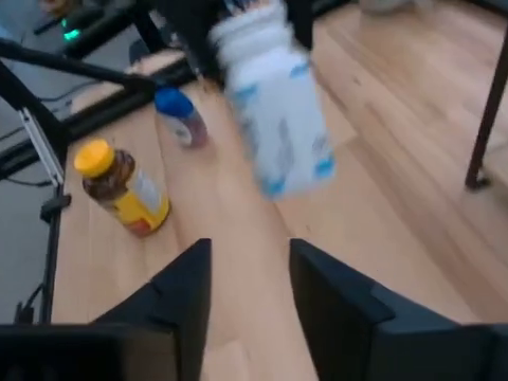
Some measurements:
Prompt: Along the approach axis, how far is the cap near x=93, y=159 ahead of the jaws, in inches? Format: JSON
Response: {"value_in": 11.3}

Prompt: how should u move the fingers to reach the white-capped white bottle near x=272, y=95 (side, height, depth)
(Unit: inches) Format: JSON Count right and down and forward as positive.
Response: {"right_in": 0.5, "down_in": -1.7, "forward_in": 2.4}

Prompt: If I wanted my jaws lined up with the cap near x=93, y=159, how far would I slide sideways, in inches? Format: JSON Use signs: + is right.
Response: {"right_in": -6.2}

